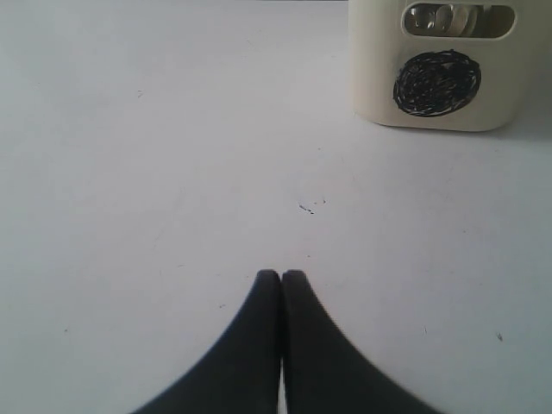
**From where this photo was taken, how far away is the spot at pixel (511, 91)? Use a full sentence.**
In this image, the depth of the spot at pixel (511, 91) is roughly 35.6 cm.

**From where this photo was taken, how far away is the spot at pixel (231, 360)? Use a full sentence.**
In this image, the depth of the spot at pixel (231, 360) is roughly 7.4 cm.

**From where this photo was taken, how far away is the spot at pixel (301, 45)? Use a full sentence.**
In this image, the depth of the spot at pixel (301, 45) is roughly 55.1 cm.

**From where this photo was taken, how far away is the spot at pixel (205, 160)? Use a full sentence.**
In this image, the depth of the spot at pixel (205, 160) is roughly 38.1 cm.

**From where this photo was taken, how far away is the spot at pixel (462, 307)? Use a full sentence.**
In this image, the depth of the spot at pixel (462, 307) is roughly 26.7 cm.

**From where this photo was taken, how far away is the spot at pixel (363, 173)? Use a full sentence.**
In this image, the depth of the spot at pixel (363, 173) is roughly 36.1 cm.

